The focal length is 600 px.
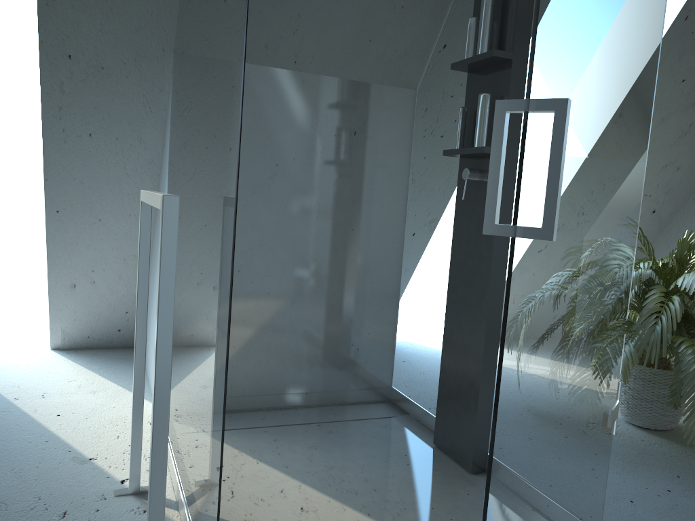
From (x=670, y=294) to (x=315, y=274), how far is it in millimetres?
1420

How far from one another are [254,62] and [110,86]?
535mm

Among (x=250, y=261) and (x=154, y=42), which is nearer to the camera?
(x=154, y=42)

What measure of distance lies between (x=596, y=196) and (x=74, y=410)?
2072mm

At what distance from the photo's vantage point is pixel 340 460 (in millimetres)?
2049

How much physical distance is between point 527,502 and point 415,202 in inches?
71.1

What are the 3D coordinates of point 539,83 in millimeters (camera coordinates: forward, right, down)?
(660, 211, -195)

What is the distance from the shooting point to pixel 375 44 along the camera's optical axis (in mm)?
2374

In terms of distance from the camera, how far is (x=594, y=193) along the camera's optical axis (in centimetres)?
98

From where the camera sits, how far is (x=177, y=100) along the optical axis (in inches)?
79.6

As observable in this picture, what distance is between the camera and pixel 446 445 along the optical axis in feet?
7.07

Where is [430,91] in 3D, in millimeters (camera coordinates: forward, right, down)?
(2462, 340, -693)

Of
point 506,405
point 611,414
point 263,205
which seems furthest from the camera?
point 263,205

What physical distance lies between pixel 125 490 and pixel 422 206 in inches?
59.3

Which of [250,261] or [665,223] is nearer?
[250,261]

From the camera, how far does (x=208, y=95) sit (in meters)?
1.44

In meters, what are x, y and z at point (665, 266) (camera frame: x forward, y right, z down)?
(2.65, 1.40, 0.03)

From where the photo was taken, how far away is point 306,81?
2.39m

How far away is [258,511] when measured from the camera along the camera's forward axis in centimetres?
168

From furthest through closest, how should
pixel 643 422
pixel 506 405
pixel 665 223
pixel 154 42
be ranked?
pixel 665 223 → pixel 643 422 → pixel 154 42 → pixel 506 405

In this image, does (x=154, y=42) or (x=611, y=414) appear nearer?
(x=611, y=414)

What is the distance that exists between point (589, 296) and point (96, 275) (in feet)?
7.84

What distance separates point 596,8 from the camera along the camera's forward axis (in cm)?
84
